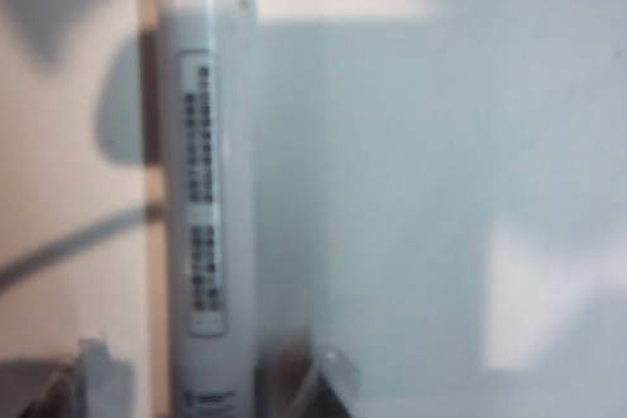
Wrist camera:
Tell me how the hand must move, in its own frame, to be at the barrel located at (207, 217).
Right by 0.2 centimeters, then up by 2.6 centimeters, then forward by 0.7 centimeters
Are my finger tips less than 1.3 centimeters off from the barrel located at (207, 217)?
No
